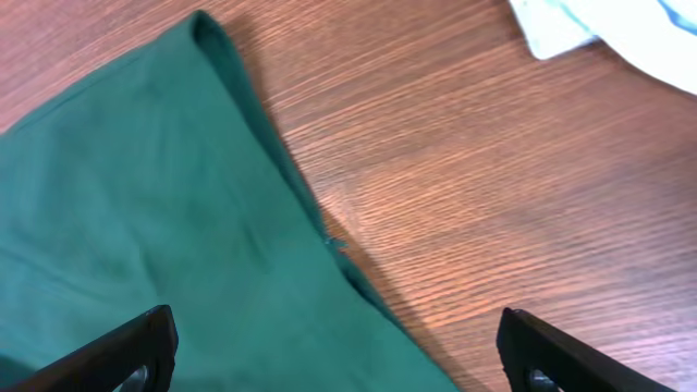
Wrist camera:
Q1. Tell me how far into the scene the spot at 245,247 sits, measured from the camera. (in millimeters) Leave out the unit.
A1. 241

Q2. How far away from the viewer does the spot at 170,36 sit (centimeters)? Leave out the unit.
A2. 24

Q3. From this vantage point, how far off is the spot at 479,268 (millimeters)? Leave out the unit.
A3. 201

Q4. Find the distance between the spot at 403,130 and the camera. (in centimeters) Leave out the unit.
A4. 21

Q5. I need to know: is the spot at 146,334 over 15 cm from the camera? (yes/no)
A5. No.

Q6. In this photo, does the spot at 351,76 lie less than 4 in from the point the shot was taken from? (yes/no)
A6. No.

